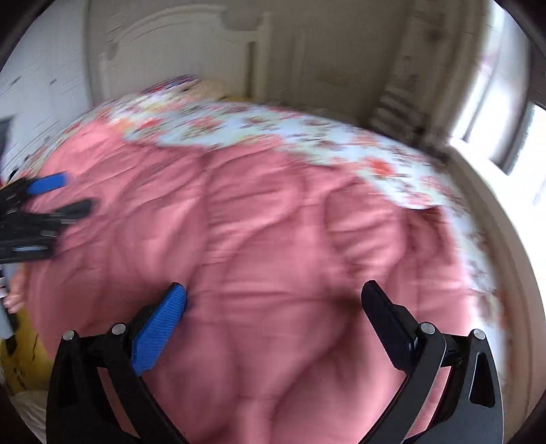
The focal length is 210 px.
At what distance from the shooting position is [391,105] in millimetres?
680

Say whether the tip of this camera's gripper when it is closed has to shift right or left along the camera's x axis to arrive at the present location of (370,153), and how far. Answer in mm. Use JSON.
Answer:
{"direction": "right", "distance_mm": 188}

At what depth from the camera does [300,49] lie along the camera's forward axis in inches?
32.08

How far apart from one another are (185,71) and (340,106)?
995 millimetres

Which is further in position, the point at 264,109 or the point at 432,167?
the point at 264,109

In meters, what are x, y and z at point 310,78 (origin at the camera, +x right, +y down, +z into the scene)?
(0.203, -0.806, 0.933)

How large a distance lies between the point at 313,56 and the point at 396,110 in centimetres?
54.1

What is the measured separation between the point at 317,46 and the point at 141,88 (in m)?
1.285

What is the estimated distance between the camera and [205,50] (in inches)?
35.03

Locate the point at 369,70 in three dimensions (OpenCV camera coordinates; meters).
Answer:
(0.507, -0.820, 0.799)

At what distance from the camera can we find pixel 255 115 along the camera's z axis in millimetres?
443

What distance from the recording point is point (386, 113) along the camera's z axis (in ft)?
2.330

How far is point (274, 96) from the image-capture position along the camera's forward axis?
3.433 feet

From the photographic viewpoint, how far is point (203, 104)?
1.641 ft

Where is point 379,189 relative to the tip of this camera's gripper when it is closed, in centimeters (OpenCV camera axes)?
(15.9, -9.2, 15.8)

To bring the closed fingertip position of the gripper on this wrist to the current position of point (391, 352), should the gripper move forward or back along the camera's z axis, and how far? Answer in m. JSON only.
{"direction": "back", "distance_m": 0.060}

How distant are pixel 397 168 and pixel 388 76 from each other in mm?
892

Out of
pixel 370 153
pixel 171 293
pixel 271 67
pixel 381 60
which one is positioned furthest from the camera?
pixel 271 67

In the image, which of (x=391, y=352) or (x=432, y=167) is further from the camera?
(x=432, y=167)

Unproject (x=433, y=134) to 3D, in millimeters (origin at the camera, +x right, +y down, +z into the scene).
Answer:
(437, -251, 412)

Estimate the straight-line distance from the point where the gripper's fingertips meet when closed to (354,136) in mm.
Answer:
417

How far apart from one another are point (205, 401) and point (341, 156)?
36.9 cm

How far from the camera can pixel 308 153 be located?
333mm

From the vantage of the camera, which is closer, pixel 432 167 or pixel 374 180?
pixel 374 180

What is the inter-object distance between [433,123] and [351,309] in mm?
587

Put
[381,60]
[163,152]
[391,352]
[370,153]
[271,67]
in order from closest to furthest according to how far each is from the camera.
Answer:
[391,352]
[163,152]
[370,153]
[381,60]
[271,67]

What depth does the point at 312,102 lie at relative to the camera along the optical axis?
1.030m
